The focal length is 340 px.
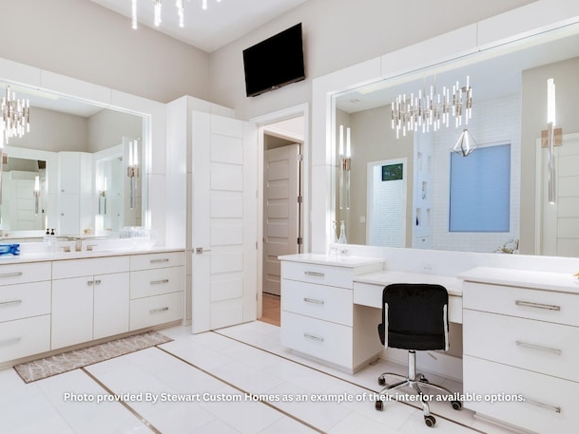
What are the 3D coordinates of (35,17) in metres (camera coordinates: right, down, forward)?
(-2.35, -1.85, 3.15)

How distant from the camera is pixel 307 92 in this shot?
3494 mm

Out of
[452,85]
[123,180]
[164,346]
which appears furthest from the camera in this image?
[123,180]

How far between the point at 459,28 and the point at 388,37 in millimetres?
589

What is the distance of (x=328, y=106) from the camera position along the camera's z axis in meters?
3.28

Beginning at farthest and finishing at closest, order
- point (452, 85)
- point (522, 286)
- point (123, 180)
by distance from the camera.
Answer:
point (123, 180), point (452, 85), point (522, 286)

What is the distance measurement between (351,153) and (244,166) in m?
1.34

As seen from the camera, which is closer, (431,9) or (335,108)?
(431,9)

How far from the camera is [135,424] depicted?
1.99 metres

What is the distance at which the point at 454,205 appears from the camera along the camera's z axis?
2535 millimetres

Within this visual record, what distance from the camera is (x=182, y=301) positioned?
3.81m

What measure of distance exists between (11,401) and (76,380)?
37 cm

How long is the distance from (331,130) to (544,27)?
5.70 ft

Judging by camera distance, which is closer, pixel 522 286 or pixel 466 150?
pixel 522 286

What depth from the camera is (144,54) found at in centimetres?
392

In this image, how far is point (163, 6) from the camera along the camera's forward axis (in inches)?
137

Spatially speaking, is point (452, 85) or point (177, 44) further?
point (177, 44)

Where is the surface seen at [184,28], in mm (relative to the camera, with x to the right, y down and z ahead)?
(-1242, -2238, 4013)

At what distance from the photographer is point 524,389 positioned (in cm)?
181

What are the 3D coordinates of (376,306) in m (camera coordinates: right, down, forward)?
(0.63, 0.64, 2.39)

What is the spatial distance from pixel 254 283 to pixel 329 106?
217 cm

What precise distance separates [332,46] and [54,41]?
268 cm

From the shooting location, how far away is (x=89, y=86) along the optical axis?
3451 millimetres
